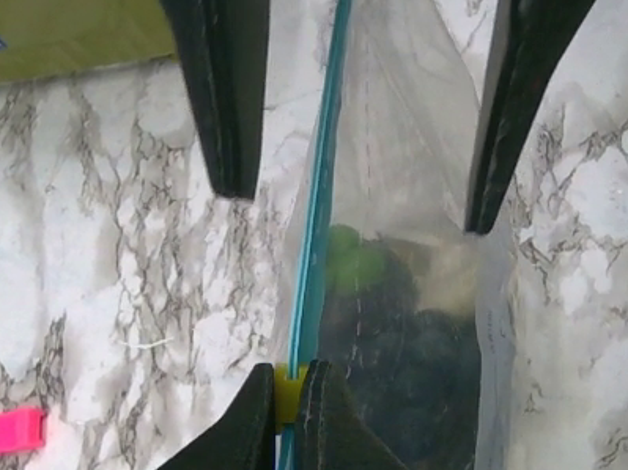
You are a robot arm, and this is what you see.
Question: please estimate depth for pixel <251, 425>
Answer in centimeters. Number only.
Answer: 10.3

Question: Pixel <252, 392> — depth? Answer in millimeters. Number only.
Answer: 121

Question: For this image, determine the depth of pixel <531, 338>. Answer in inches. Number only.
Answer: 14.5

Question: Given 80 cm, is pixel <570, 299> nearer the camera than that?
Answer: Yes.

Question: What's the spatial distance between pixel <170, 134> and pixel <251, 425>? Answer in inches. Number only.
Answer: 16.5

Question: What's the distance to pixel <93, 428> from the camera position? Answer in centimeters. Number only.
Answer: 42.5

